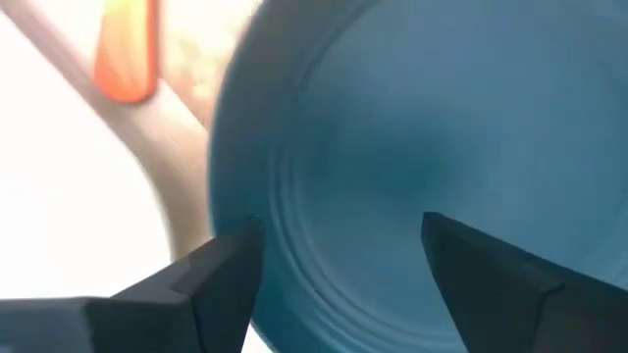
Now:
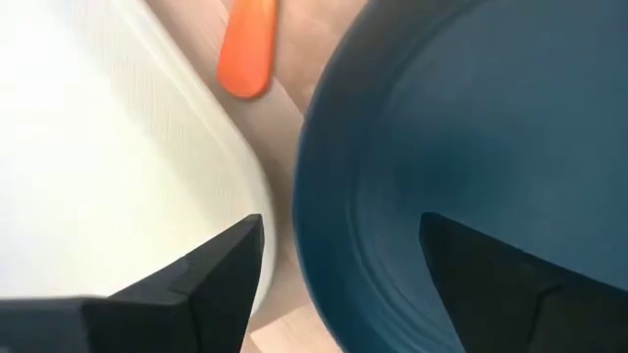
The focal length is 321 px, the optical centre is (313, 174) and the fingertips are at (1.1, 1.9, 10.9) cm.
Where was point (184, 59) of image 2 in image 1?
[49, 63]
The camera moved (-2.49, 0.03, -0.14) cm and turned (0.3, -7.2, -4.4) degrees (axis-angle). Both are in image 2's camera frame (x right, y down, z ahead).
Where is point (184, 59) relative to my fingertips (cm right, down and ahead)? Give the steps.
In image 1: (49, 63)
Lens distortion: small
Without the rotation = (49, 63) rotated by (-0.3, 7.2, 4.4) degrees = (119, 58)
Parallax in x = 119 − 184 = -65 px
Pixels from centre = 119 − 313 = -194 px
Depth = (focal length × move right − pixels from centre × move ahead) / parallax = (321 × (-2.49) − (-194) × (-0.14)) / (-65) = (-799.29 − 27.16) / (-65) = -826.45 / (-65) = 12.7 cm
Right of the camera = (x − centre x) × depth / focal length = (184 − 313) × 12.7 / 321 = -5.1 cm
Down from the camera = (y − centre y) × depth / focal length = (59 − 174) × 12.7 / 321 = -4.5 cm
From the fingertips = (right, down, depth) − fingertips = (-5.1, -4.5, 12.7) − (1.1, 1.9, 10.9) = (-6.2, -6.4, 1.8) cm
Between the fingers? no
